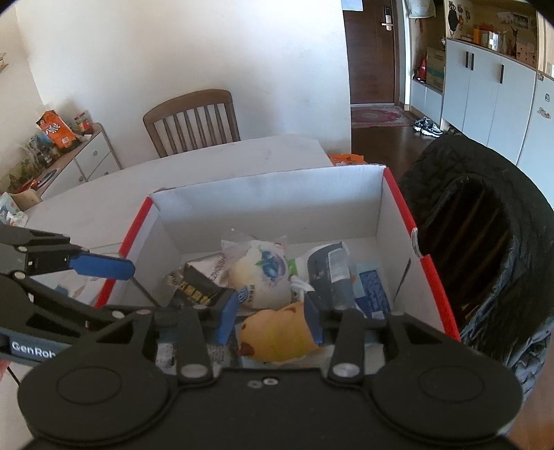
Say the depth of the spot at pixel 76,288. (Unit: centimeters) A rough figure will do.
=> About 35 cm
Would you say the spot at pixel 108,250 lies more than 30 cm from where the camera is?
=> Yes
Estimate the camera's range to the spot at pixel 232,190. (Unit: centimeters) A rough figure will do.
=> About 28 cm
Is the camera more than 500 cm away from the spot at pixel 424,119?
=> No
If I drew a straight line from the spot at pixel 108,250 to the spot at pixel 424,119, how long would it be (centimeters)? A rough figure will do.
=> About 268 cm
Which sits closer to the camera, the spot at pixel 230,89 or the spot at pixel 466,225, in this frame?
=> The spot at pixel 466,225
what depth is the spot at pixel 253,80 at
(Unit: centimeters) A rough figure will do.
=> About 103 cm
